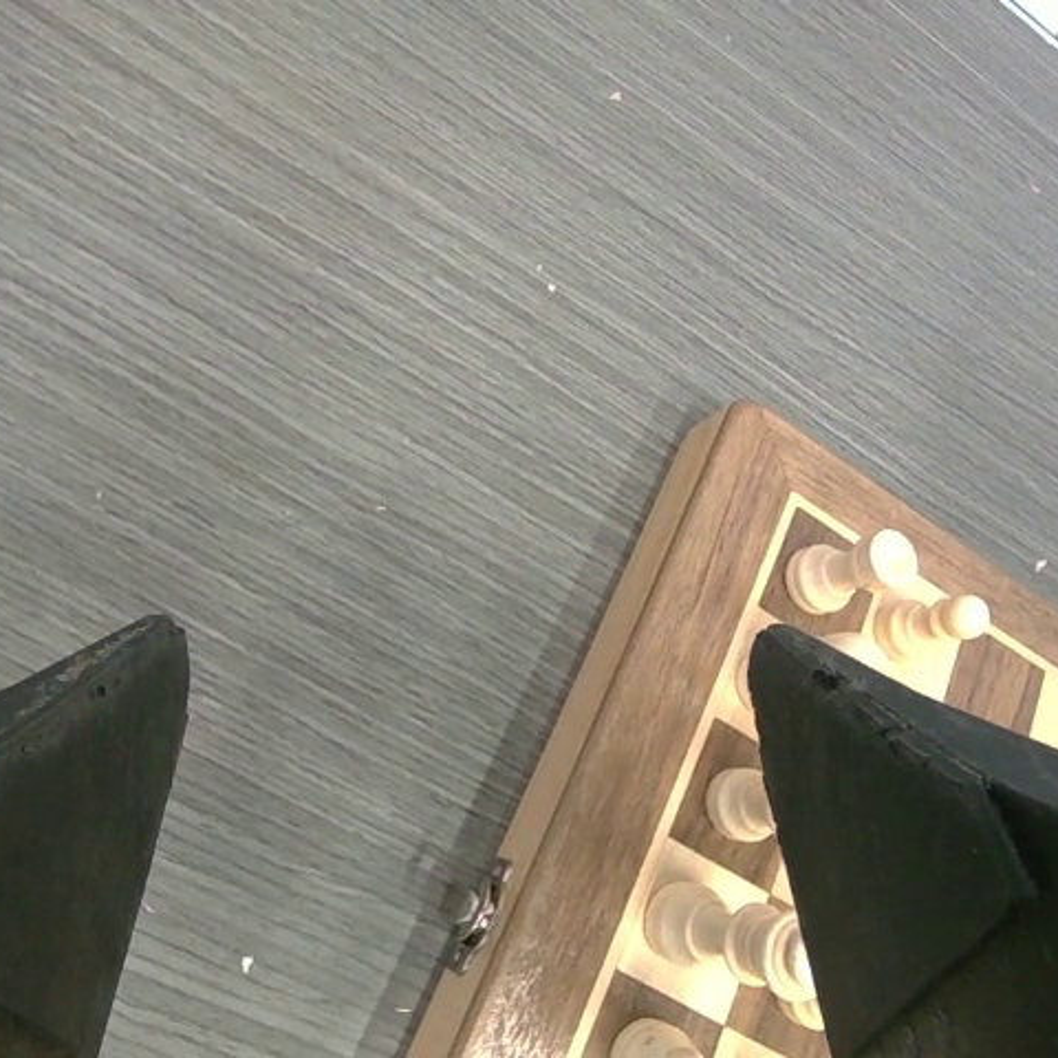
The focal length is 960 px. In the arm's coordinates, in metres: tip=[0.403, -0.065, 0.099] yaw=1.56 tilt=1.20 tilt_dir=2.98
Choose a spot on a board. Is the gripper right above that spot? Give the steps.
Board: pixel (556, 975)
Going straight down, the gripper lands at: (346, 707)
Error right in the image ≈ 0.043 m
Error up in the image ≈ -0.057 m
Image right, in the arm's axes = (cos(yaw), sin(yaw)) = (cos(1.56), sin(1.56)) = (0.011, 1.000)
Image up, in the arm's axes = (-sin(yaw), cos(yaw)) = (-1.000, 0.011)
Move = error right × image right + error up × image up = 0.043 × (0.011, 1.000) + (-0.057) × (-1.000, 0.011) = (0.057, 0.042) m
New position = tip + move = (0.403, -0.065) + (0.057, 0.042) = (0.460, -0.023) m
Length of the move = √(0.057² + 0.042²) = 0.071 m
Lined up (within 0.02 m)? 0.071 ≥ 0.02, so no
